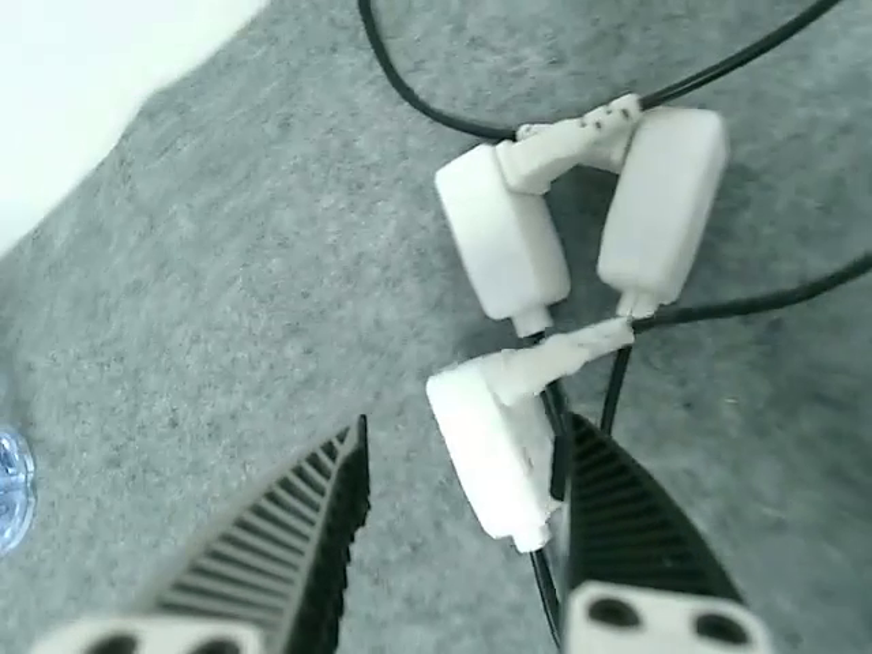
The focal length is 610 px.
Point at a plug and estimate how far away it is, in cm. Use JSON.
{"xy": [676, 157], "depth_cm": 16.6}
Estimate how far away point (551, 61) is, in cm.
21.2
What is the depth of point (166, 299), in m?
0.263
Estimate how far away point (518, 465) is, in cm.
17.5
